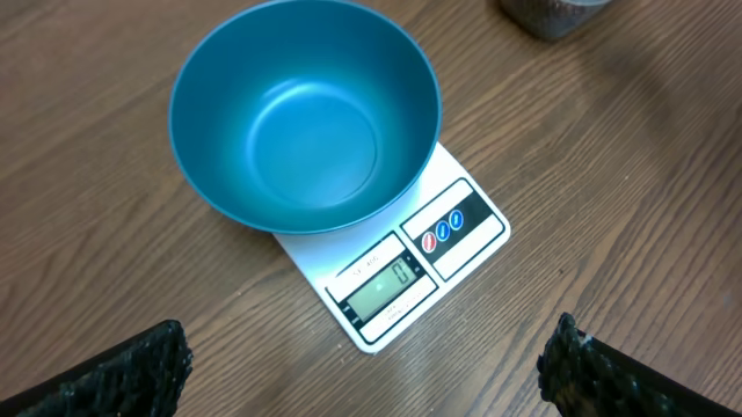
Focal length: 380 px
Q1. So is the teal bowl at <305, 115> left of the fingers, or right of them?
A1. Left.

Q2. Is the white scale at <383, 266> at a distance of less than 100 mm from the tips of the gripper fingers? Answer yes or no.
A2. No.

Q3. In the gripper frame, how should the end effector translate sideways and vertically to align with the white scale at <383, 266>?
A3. 0.9 cm to the right, 9.1 cm down.

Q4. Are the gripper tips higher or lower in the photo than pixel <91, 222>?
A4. Lower.

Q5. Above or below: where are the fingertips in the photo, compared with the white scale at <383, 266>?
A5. Below.

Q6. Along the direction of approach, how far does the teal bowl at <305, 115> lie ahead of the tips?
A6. About 23.3 cm.

